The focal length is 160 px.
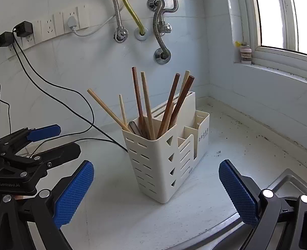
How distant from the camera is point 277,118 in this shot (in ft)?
1.204

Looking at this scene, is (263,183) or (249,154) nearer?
(263,183)

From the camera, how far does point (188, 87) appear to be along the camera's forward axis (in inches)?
7.80

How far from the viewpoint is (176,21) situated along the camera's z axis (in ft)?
1.622

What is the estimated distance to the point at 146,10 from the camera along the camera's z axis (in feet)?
1.456

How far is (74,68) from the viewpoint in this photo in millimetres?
459

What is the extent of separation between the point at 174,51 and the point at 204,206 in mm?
526

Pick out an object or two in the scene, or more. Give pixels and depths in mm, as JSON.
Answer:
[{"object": "cream slotted utensil holder", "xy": [166, 161], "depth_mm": 249}, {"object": "small jar", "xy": [245, 53], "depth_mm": 436}]

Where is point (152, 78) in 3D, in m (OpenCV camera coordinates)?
(-0.001, -0.177, 0.571)

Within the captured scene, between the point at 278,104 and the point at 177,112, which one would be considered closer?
the point at 177,112

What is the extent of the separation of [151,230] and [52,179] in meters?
0.332

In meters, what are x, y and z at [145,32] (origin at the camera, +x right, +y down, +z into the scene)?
(-0.029, -0.325, 0.481)

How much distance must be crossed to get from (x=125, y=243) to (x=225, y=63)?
63.9 cm

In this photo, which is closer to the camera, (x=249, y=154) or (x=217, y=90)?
(x=249, y=154)

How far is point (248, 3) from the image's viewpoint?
0.348m

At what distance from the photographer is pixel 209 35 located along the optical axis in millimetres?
543

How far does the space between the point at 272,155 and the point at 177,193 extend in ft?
0.969

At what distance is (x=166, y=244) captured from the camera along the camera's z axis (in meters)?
0.215
